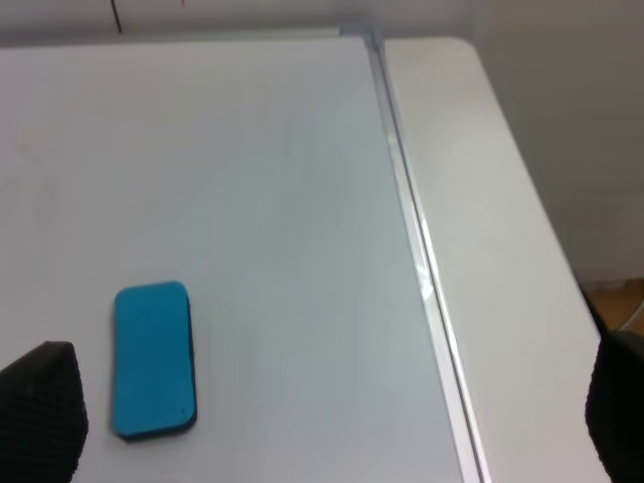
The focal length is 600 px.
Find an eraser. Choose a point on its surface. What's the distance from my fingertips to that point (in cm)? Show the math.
Where the fingertips would meet: at (343, 400), depth ~ 12.0 cm
Eraser: at (153, 359), depth ~ 44.0 cm
Ahead = object depth - fingertip depth = 44.0 - 12.0 = 32.0 cm
Right of the fingertips ~ -12.5 cm
Down from the fingertips ~ 5.2 cm
Total distance = sqrt(ahead**2 + right**2 + down**2) = sqrt(32.0**2 + (-12.5)**2 + 5.2**2) = 34.7 cm
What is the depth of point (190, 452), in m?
0.41
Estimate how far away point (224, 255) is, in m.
0.52
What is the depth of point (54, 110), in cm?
61.7
